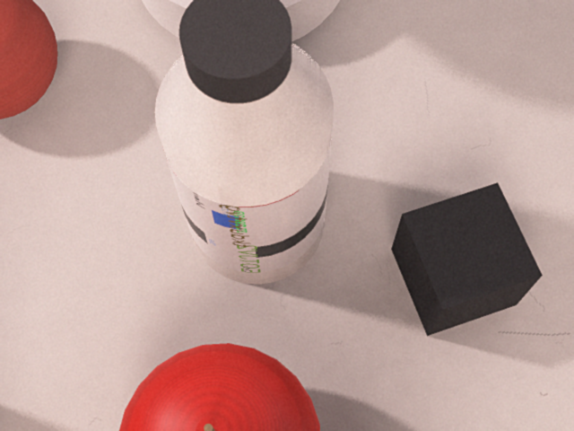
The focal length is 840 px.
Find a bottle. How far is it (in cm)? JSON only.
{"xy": [247, 138], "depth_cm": 24.0}
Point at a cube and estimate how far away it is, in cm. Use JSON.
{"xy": [464, 259], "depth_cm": 30.1}
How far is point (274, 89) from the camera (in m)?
0.23
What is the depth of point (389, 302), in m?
0.34
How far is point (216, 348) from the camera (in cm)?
27.9
